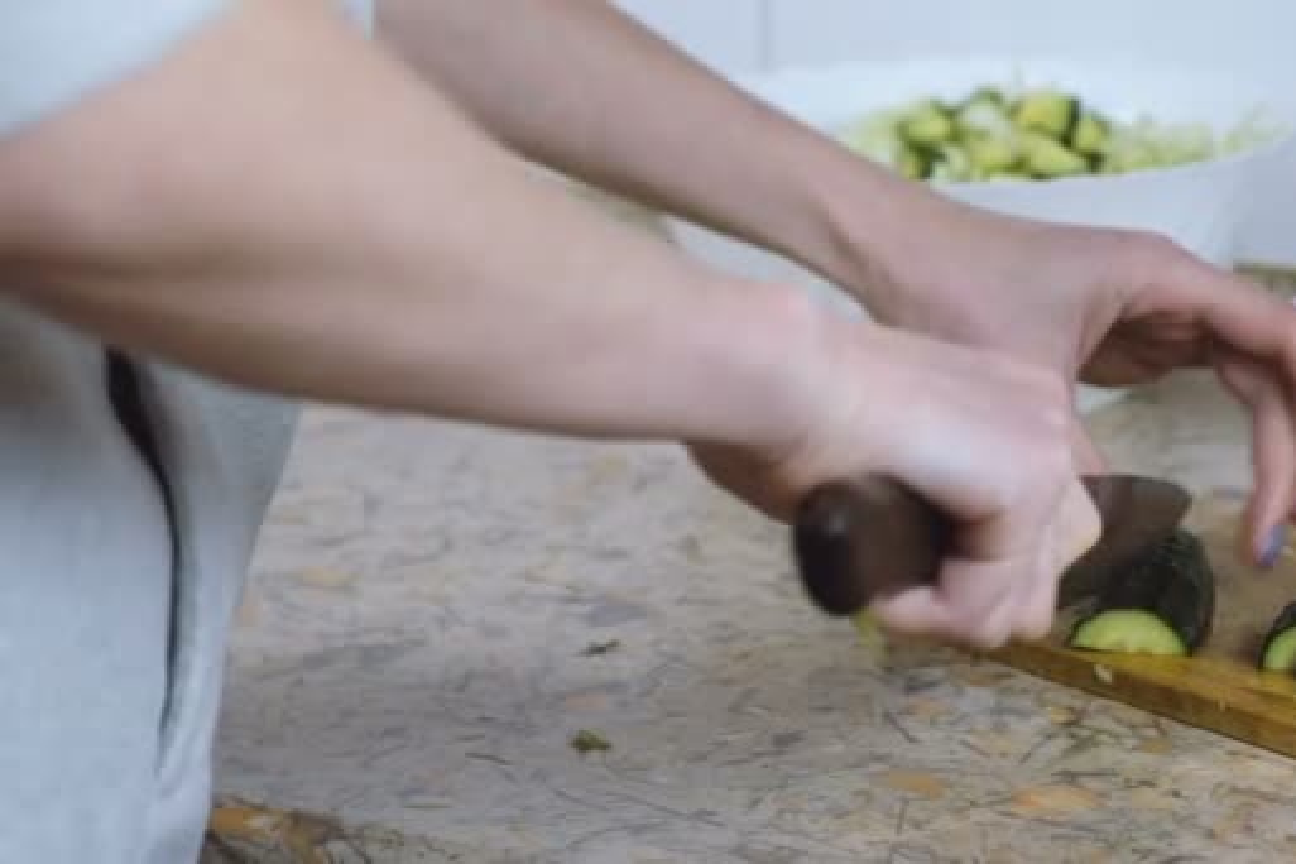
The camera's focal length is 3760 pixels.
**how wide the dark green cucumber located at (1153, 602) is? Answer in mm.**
~38 mm

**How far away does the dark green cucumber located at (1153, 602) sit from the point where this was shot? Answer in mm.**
~1377 mm

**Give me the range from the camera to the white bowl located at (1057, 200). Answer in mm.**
~1540 mm

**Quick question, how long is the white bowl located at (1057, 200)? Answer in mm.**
~281 mm

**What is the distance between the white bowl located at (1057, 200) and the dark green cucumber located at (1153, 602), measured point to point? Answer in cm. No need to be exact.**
~23 cm

